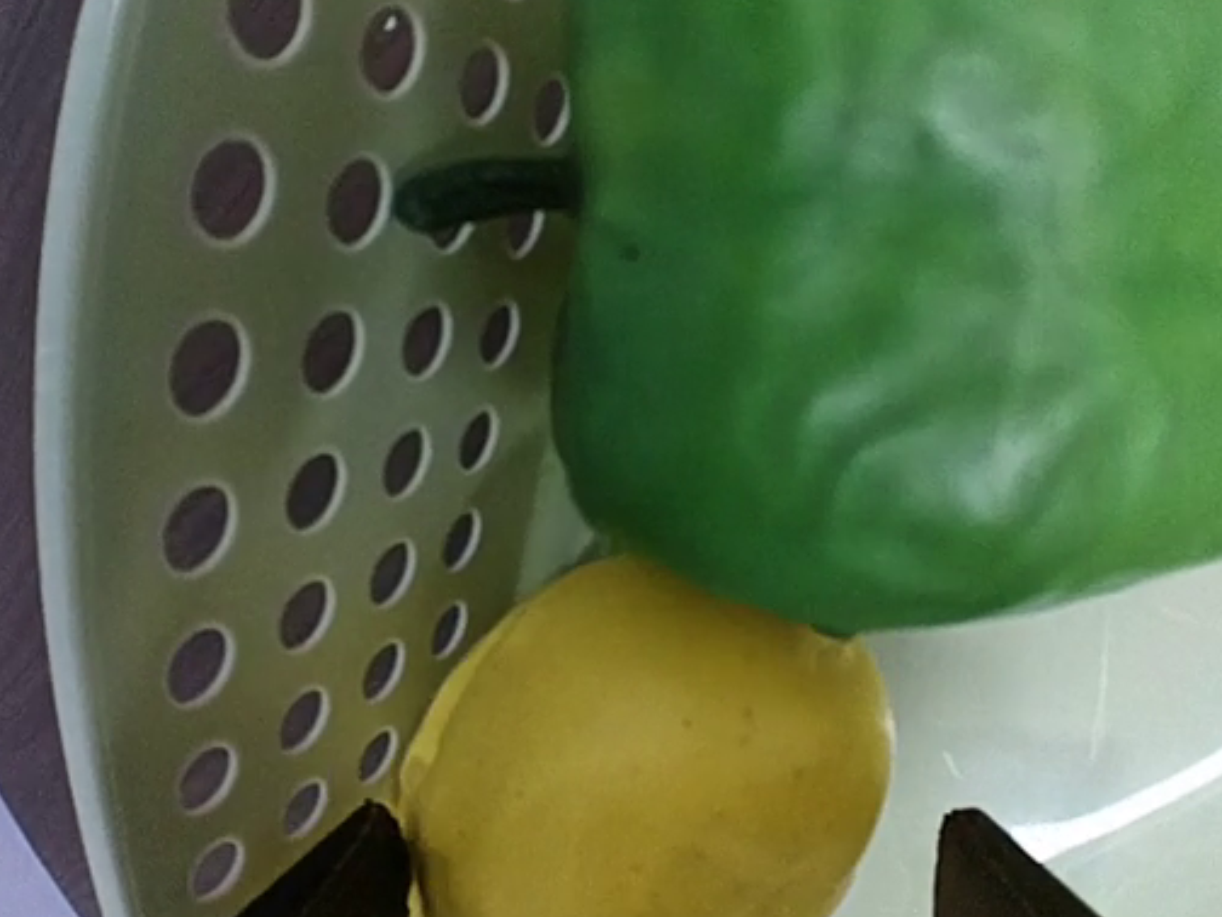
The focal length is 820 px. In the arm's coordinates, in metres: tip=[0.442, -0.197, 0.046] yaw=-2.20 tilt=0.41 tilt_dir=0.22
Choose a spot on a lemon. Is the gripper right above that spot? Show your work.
Lemon: pixel (646, 775)
Going straight down, the gripper lands at: (671, 857)
Gap right in the image ≈ 0.001 m
Gap up in the image ≈ 0.022 m
Image right, in the arm's axes = (cos(yaw), sin(yaw)) = (cos(-2.20), sin(-2.20)) = (-0.589, -0.808)
Image up, in the arm's axes = (-sin(yaw), cos(yaw)) = (0.808, -0.589)
Move = gap right × image right + gap up × image up = 0.001 × (-0.589, -0.808) + 0.022 × (0.808, -0.589) = (0.017, -0.014) m
Goal = tip + move = (0.442, -0.197) + (0.017, -0.014) = (0.459, -0.211) m
Distance to move = √(0.017² + (-0.014)²) = 0.022 m
Lined up (within 0.02 m)? 0.022 ≥ 0.02, so no
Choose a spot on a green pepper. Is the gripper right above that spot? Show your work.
Green pepper: pixel (995, 275)
Going straight down, the gripper lands at: (671, 857)
Gap right in the image ≈ 0.030 m
Gap up in the image ≈ 0.070 m
Image right, in the arm's axes = (cos(yaw), sin(yaw)) = (cos(-2.20), sin(-2.20)) = (-0.589, -0.808)
Image up, in the arm's axes = (-sin(yaw), cos(yaw)) = (0.808, -0.589)
Move = gap right × image right + gap up × image up = 0.030 × (-0.589, -0.808) + 0.070 × (0.808, -0.589) = (0.039, -0.065) m
Goal = tip + move = (0.442, -0.197) + (0.039, -0.065) = (0.481, -0.262) m
Distance to move = √(0.039² + (-0.065)²) = 0.076 m
Lined up (within 0.02 m)? 0.076 ≥ 0.02, so no
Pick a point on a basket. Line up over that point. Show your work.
Basket: pixel (299, 476)
Going straight down, the gripper lands at: (671, 857)
Gap right in the image ≈ -0.033 m
Gap up in the image ≈ 0.050 m
Image right, in the arm's axes = (cos(yaw), sin(yaw)) = (cos(-2.20), sin(-2.20)) = (-0.589, -0.808)
Image up, in the arm's axes = (-sin(yaw), cos(yaw)) = (0.808, -0.589)
Move = gap right × image right + gap up × image up = -0.033 × (-0.589, -0.808) + 0.050 × (0.808, -0.589) = (0.060, -0.003) m
Goal = tip + move = (0.442, -0.197) + (0.060, -0.003) = (0.502, -0.200) m
Distance to move = √(0.060² + (-0.003)²) = 0.060 m
Already lined up (within 0.02 m)? 0.060 ≥ 0.02, so no
